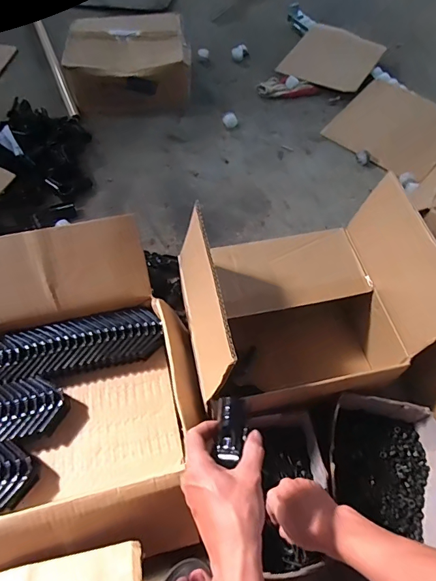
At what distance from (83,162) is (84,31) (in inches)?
15.39

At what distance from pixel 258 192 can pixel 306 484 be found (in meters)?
0.674

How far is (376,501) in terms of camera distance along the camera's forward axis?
62.8cm

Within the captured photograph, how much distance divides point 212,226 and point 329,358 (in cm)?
40.6

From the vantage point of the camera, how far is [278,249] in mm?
738

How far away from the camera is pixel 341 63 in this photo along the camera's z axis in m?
1.212

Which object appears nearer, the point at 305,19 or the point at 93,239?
the point at 93,239

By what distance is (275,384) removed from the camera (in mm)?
725

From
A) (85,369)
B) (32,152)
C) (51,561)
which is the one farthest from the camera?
(32,152)

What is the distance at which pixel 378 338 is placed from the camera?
0.705 meters

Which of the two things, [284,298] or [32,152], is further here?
[32,152]

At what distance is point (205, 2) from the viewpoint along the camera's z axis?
4.784 ft

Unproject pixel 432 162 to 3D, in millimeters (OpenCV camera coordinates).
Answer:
(524, -312, 1011)

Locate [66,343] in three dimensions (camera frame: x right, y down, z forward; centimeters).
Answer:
(-24.2, 8.4, 66.3)

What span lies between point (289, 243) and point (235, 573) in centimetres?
52.7

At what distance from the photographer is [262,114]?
1.165 m

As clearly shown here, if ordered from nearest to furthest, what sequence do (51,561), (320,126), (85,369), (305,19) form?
(51,561) → (85,369) → (320,126) → (305,19)

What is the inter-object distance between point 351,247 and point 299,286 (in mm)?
120

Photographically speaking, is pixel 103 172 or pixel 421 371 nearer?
pixel 421 371

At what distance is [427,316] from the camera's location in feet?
1.894

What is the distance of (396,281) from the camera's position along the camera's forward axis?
2.047 feet

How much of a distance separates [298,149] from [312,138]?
0.067 m

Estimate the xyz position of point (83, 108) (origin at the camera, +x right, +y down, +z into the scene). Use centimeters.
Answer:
(-37.1, -50.2, 114.3)
